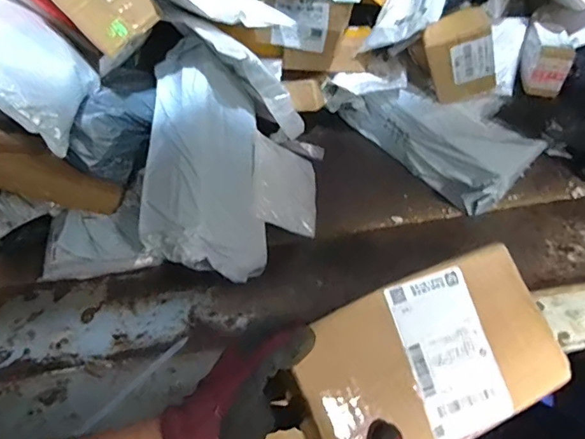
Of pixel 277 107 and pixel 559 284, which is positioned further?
pixel 277 107

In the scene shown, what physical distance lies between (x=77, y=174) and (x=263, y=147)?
263 mm

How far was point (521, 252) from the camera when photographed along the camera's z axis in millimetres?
661

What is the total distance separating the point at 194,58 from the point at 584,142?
1.869ft

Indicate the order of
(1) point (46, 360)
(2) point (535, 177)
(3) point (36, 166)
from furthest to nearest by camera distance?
(2) point (535, 177) > (3) point (36, 166) > (1) point (46, 360)

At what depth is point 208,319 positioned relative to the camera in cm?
59.9

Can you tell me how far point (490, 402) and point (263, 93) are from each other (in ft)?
1.506

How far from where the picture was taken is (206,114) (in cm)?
62.3

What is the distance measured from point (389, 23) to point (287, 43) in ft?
0.465

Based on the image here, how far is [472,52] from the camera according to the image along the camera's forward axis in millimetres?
632

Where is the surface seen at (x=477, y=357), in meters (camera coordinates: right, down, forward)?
(0.159, 0.117, 0.438)

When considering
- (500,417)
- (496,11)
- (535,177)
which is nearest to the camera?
(500,417)

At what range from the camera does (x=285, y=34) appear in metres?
0.658

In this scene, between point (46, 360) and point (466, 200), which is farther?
point (466, 200)

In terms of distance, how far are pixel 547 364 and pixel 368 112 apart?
0.456m

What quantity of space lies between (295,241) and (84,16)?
1.339 feet

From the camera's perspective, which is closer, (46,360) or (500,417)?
(500,417)

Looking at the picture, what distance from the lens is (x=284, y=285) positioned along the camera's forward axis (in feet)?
2.122

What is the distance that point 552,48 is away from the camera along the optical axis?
628mm

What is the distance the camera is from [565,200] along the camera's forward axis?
77.3cm

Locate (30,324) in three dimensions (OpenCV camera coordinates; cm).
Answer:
(-32.5, 12.8, 61.5)

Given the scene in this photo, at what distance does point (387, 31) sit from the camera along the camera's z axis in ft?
2.102

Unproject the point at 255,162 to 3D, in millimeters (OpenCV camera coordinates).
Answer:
(-53, -83, 698)
